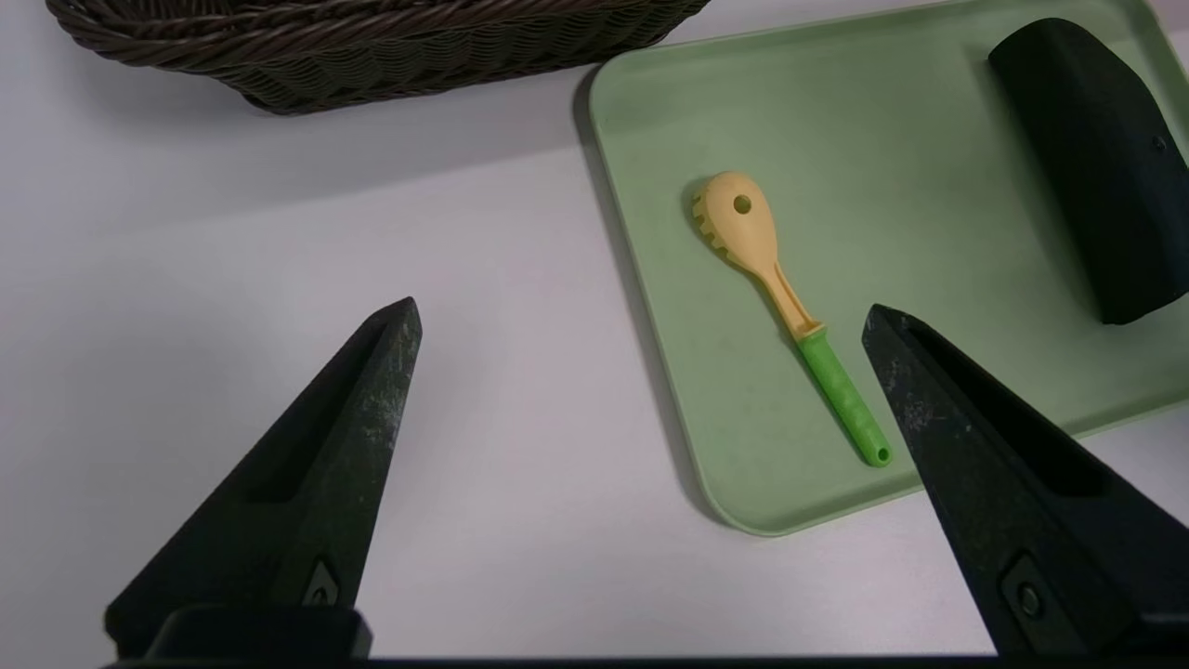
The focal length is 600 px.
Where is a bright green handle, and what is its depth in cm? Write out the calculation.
Position in the image: (836, 384)
Endpoints: (809, 335), (882, 466)
Apparent size = √((882 − 809)² + (466 − 335)²) = 150 px
Actual size ≈ 7.5 cm
Depth = focal length × actual size / apparent size = 600 × 7.5 / 150 = 30.0 cm
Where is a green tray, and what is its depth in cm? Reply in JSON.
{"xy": [848, 108], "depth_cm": 35.5}
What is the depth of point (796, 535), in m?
0.30
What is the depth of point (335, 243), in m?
0.30
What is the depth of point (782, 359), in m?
0.31
